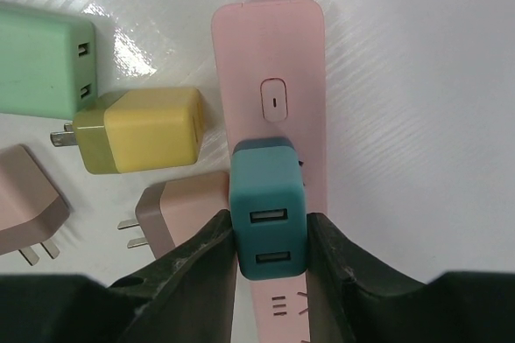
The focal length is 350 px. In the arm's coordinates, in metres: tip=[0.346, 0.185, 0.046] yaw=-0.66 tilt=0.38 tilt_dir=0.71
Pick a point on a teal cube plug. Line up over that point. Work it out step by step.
Teal cube plug: pixel (267, 199)
Going straight down, the gripper lands at: (272, 213)
Offset right in the image ~ -0.003 m
Offset up in the image ~ 0.025 m
Image right, in the arm's axes = (cos(yaw), sin(yaw)) = (cos(-0.66), sin(-0.66)) = (0.790, -0.613)
Image up, in the arm's axes = (-sin(yaw), cos(yaw)) = (0.613, 0.790)
Move = offset right * image right + offset up * image up = -0.003 * (0.790, -0.613) + 0.025 * (0.613, 0.790) = (0.013, 0.022) m
New position = tip + move = (0.346, 0.185) + (0.013, 0.022) = (0.359, 0.207) m
Length of the move = sqrt(0.013**2 + 0.022**2) = 0.026 m
Lined up before moving (within 0.02 m)? 0.026 >= 0.02, so no
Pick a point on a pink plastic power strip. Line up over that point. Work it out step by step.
Pink plastic power strip: pixel (271, 59)
Going straight down, the gripper lands at: (272, 213)
Offset right in the image ~ 0.001 m
Offset up in the image ~ 0.062 m
Image right, in the arm's axes = (cos(yaw), sin(yaw)) = (cos(-0.66), sin(-0.66)) = (0.790, -0.613)
Image up, in the arm's axes = (-sin(yaw), cos(yaw)) = (0.613, 0.790)
Move = offset right * image right + offset up * image up = 0.001 * (0.790, -0.613) + 0.062 * (0.613, 0.790) = (0.039, 0.048) m
New position = tip + move = (0.346, 0.185) + (0.039, 0.048) = (0.385, 0.233) m
Length of the move = sqrt(0.039**2 + 0.048**2) = 0.062 m
Lined up before moving (within 0.02 m)? 0.062 >= 0.02, so no
